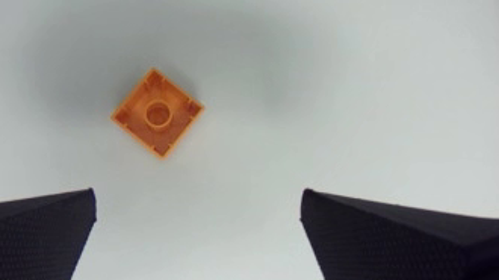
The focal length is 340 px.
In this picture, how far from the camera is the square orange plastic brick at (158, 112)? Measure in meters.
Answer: About 0.164 m.
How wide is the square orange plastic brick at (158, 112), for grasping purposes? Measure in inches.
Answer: Approximately 1.2 in.
